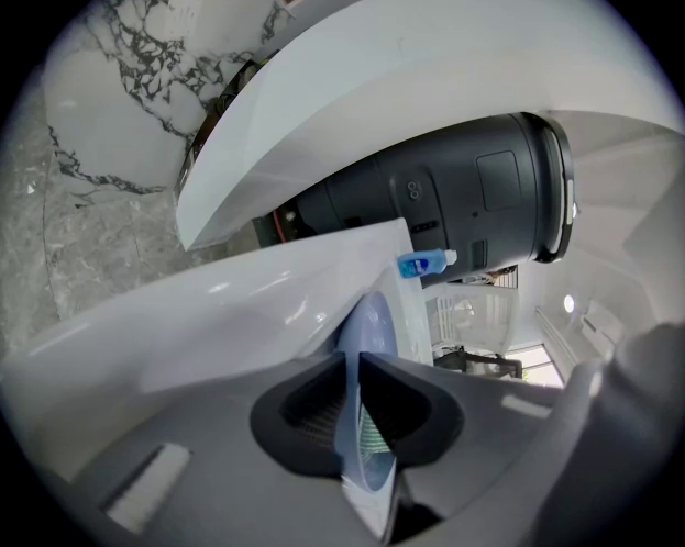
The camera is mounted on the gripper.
From the camera, pixel (312,153) is more distant than pixel (255,162) by 0.041 m.
The camera's distance to pixel (275,235) comes out to 0.612 m.
Along the camera's viewing axis, pixel (487,222) is 0.380 m out.
Taking depth into account, pixel (312,153) and pixel (391,256) are 0.264 m apart.
In the real scene, pixel (255,162) and pixel (428,264) are separated by 0.380 m, point to point.
The range from the camera to pixel (428,264) is 0.298 m.
Measured from the camera, pixel (391,256) is 0.293 m away.
